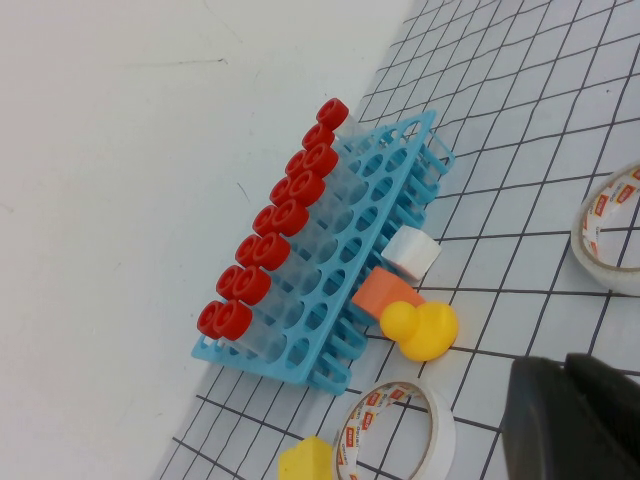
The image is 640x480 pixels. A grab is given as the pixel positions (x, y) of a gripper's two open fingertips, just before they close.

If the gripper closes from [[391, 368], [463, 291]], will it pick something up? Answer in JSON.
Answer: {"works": true}

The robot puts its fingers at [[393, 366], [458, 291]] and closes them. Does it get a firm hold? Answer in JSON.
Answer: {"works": true}

